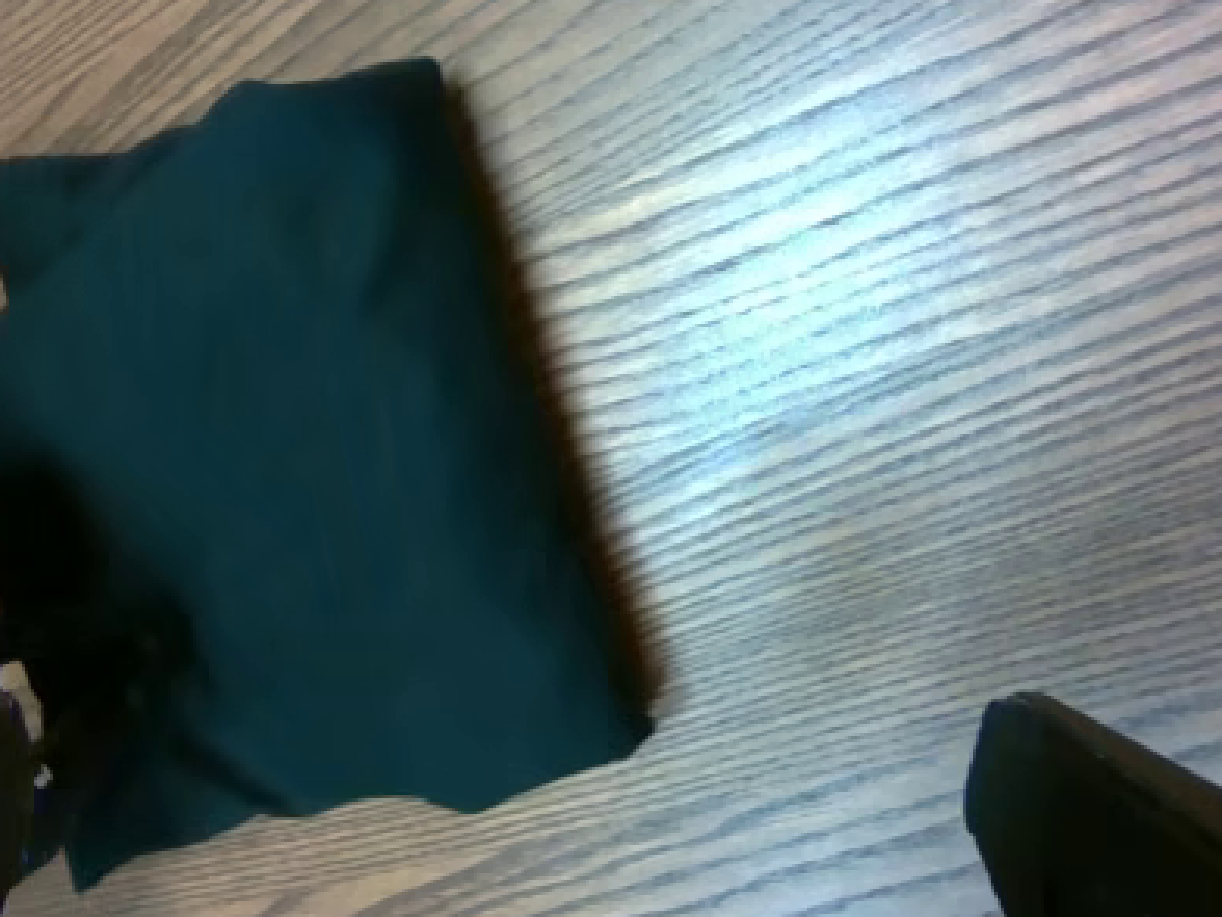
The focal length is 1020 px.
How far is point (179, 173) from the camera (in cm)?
25.8
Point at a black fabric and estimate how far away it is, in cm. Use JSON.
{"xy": [235, 435], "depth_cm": 25.9}
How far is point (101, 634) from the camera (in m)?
0.297
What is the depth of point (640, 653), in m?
0.275
